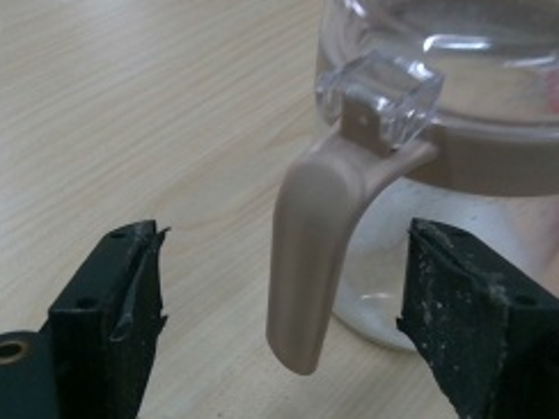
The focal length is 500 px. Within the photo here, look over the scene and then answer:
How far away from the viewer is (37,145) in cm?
24.2

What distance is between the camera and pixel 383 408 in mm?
155

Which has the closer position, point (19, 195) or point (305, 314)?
point (305, 314)

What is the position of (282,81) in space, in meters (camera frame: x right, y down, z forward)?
(0.001, -0.072, 0.281)

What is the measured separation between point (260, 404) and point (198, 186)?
0.103 m

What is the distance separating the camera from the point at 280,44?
0.310m

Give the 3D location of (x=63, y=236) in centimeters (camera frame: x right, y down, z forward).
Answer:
(-9.0, 1.1, 20.1)

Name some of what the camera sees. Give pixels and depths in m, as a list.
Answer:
- beige handle (317, 253): 0.104 m

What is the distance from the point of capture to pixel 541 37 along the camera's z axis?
141mm

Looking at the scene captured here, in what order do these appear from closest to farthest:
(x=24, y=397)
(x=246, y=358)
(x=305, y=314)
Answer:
(x=24, y=397) → (x=305, y=314) → (x=246, y=358)

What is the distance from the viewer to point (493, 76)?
102 millimetres

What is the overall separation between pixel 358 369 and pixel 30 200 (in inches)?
6.18

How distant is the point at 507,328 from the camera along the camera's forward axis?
2.85 inches

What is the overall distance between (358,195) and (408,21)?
0.070 meters

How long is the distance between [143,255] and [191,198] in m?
0.127

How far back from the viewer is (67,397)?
72 millimetres

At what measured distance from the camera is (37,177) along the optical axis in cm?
22.5

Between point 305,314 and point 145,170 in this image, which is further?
point 145,170
